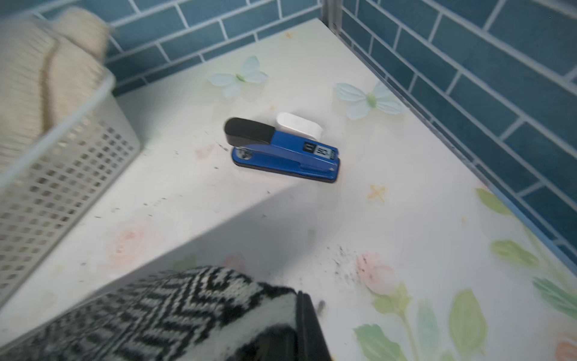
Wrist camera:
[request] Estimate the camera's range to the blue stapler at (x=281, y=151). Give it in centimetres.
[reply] Roughly 25.1 cm.
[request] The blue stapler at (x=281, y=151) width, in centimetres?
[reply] It measures about 5.5 cm.
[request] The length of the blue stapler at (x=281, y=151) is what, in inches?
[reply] Best guess, 5.8 in.
